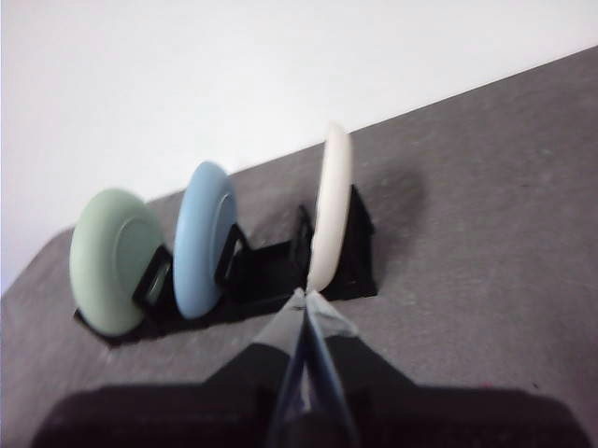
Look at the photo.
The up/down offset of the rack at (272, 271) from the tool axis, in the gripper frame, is 0.199 m down.
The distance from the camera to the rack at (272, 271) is 0.578 m.
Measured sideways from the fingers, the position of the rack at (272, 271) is 0.046 m to the left.
